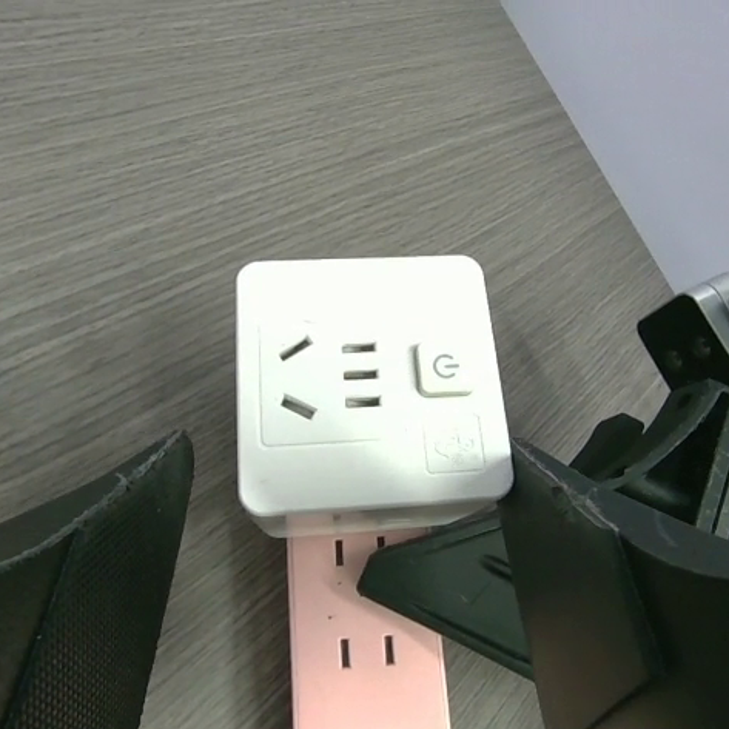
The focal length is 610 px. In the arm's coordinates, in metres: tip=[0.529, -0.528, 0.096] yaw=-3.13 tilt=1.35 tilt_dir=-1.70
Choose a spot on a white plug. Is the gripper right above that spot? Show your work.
White plug: pixel (372, 424)
Going straight down, the gripper lands at: (348, 447)
Error right in the image ≈ -0.009 m (measured in the arm's xy plane; from this camera angle, the point appears right of the landing spot)
Error up in the image ≈ -0.003 m
Image right, in the arm's axes = (cos(yaw), sin(yaw)) = (cos(-3.13), sin(-3.13)) = (-1.000, -0.012)
Image up, in the arm's axes = (-sin(yaw), cos(yaw)) = (0.012, -1.000)
Move = error right × image right + error up × image up = -0.009 × (-1.000, -0.012) + (-0.003) × (0.012, -1.000) = (0.009, 0.003) m
Target = tip + move = (0.529, -0.528) + (0.009, 0.003) = (0.538, -0.525) m
Distance to move = √(0.009² + 0.003²) = 0.009 m
Lined up (within 0.02 m)? 0.009 < 0.02, so yes
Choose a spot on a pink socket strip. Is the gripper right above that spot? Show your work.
Pink socket strip: pixel (369, 674)
Going straight down, the gripper lands at: (348, 447)
Error right in the image ≈ 0.029 m
Error up in the image ≈ -0.052 m
Image right, in the arm's axes = (cos(yaw), sin(yaw)) = (cos(-3.13), sin(-3.13)) = (-1.000, -0.012)
Image up, in the arm's axes = (-sin(yaw), cos(yaw)) = (0.012, -1.000)
Move = error right × image right + error up × image up = 0.029 × (-1.000, -0.012) + (-0.052) × (0.012, -1.000) = (-0.030, 0.052) m
Target = tip + move = (0.529, -0.528) + (-0.030, 0.052) = (0.499, -0.476) m
Distance to move = √((-0.030)² + 0.052²) = 0.060 m
Lined up (within 0.02 m)? 0.060 ≥ 0.02, so no
